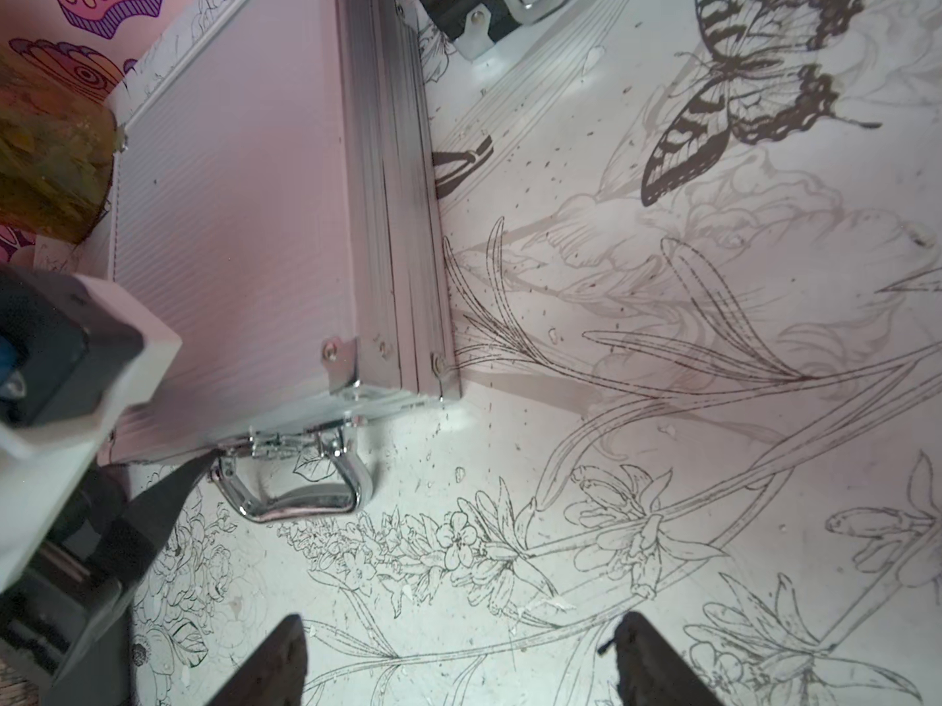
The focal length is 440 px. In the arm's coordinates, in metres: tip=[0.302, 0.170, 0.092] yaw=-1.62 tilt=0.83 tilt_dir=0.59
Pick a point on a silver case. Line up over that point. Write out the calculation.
Silver case: pixel (248, 239)
Where the gripper would land: (585, 571)
Error right in the image ≈ -0.132 m
Error up in the image ≈ 0.131 m
Image right, in the arm's axes = (cos(yaw), sin(yaw)) = (cos(-1.62), sin(-1.62)) = (-0.049, -0.999)
Image up, in the arm's axes = (-sin(yaw), cos(yaw)) = (0.999, -0.049)
Move = error right * image right + error up * image up = -0.132 * (-0.049, -0.999) + 0.131 * (0.999, -0.049) = (0.137, 0.125) m
New position = tip + move = (0.302, 0.170) + (0.137, 0.125) = (0.439, 0.295) m
Length of the move = sqrt(0.137^2 + 0.125^2) = 0.185 m
Lined up already (within 0.02 m)? 0.185 >= 0.02, so no
